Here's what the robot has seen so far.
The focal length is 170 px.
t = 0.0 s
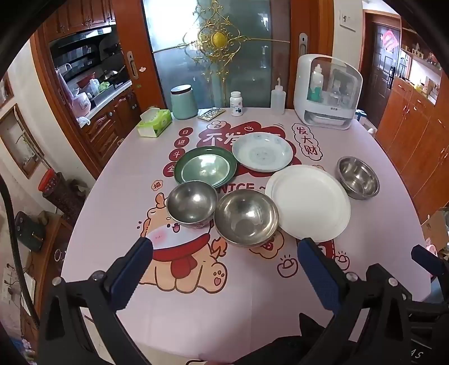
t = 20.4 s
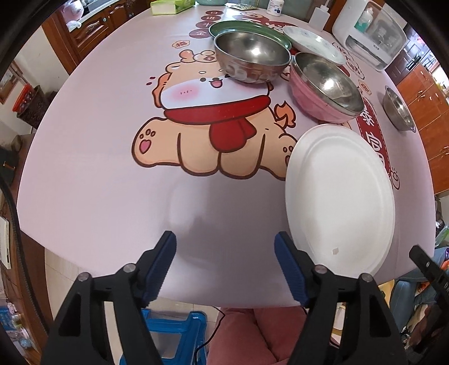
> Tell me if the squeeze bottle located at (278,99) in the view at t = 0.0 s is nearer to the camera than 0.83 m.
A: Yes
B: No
A
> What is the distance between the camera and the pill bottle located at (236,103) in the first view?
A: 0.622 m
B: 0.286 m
A
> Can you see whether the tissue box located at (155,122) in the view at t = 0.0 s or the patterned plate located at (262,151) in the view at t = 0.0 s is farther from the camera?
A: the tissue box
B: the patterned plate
A
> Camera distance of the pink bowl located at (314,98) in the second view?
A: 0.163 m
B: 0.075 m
A
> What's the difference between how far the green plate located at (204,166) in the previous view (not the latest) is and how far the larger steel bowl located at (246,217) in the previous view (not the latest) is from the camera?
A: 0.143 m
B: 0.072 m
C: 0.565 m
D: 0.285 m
A
